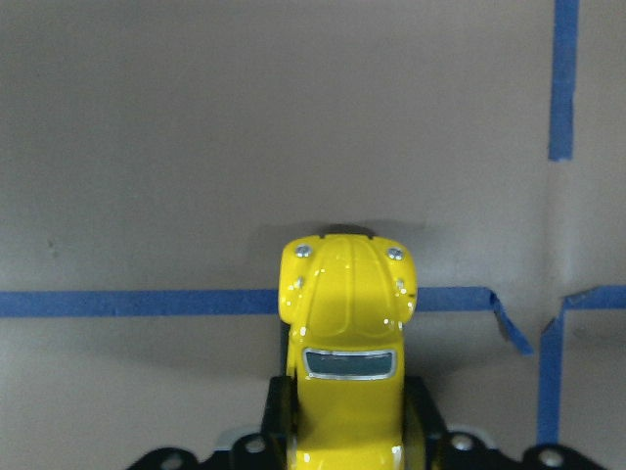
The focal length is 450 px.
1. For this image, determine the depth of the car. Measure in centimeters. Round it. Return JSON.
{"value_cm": 14}
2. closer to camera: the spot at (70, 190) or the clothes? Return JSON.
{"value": null}
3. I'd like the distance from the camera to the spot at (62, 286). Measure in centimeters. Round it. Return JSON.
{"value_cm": 18}
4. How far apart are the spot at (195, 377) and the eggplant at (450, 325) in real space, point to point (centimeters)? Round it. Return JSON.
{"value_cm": null}
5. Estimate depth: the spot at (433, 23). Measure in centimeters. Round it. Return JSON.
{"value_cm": 18}
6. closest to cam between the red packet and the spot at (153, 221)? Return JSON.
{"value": null}
